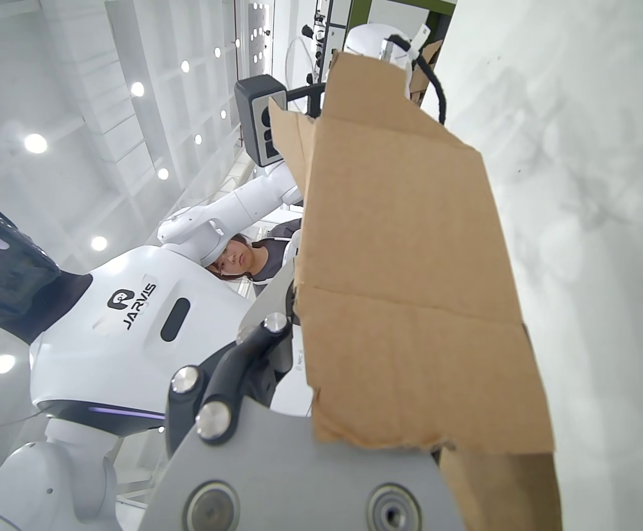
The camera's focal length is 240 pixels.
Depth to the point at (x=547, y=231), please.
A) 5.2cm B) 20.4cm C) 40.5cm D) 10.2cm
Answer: B) 20.4cm
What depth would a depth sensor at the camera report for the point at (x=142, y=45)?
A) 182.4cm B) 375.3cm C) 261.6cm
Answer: B) 375.3cm
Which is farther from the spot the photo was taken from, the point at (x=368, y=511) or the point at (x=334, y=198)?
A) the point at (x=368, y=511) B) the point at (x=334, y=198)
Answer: B) the point at (x=334, y=198)
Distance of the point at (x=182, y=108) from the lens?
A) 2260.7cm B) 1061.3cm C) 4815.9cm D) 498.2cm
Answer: D) 498.2cm
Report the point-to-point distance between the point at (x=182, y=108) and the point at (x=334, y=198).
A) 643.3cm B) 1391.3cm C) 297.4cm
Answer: A) 643.3cm
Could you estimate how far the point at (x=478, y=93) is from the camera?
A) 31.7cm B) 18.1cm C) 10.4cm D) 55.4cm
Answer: A) 31.7cm
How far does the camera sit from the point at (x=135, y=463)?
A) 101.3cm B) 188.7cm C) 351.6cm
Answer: C) 351.6cm
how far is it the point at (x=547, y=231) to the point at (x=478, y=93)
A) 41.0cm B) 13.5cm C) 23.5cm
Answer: C) 23.5cm
